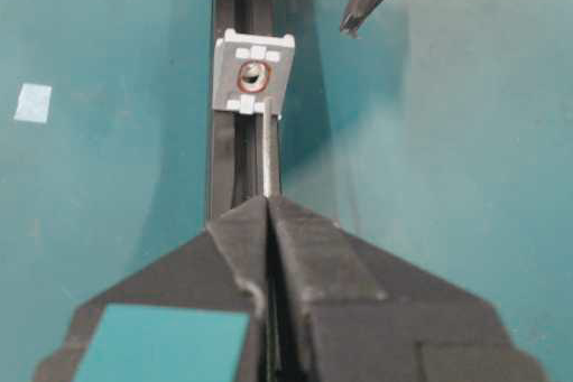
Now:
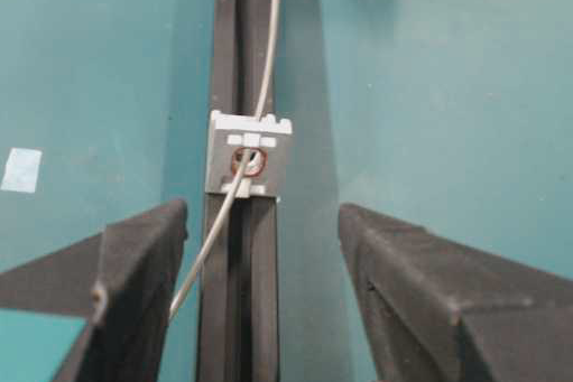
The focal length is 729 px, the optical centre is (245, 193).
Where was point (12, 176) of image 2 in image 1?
[25, 108]
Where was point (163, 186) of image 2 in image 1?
[167, 120]
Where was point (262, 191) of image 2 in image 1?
[265, 108]
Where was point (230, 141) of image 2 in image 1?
[238, 54]
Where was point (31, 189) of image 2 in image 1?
[43, 120]
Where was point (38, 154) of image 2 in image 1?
[48, 89]
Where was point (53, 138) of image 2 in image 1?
[62, 75]
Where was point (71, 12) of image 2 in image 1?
out of view
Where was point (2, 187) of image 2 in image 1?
[16, 117]
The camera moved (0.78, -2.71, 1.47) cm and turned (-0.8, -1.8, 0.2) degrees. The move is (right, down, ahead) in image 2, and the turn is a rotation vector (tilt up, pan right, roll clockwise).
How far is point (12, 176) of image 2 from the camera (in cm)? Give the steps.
Match in image 1: (25, 108)
Lens distortion: small
Corrected for the turn = (25, 108) rotated by (0.8, 1.8, -0.2) degrees = (49, 99)
Parallax in y = 99 - 176 = -77 px
Pixels from centre = 99 - 193 = -94 px
Depth = (focal length × move down - pixels from centre × move ahead) / parallax = (729 × (-2.71) - (-94) × 1.47) / (-77) = (-1975.59 - (-138.18)) / (-77) = -1837.41 / (-77) = 23.9 cm
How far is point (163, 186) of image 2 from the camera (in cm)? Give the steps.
Match in image 1: (167, 120)
Lens distortion: small
Corrected for the turn = (167, 120) rotated by (0.8, 1.8, -0.2) degrees = (190, 110)
Parallax in y = 110 - 186 = -76 px
Pixels from centre = 110 - 193 = -83 px
Depth = (focal length × move down - pixels from centre × move ahead) / parallax = (729 × (-2.71) - (-83) × 1.47) / (-76) = (-1975.59 - (-122.01)) / (-76) = -1853.58 / (-76) = 24.4 cm
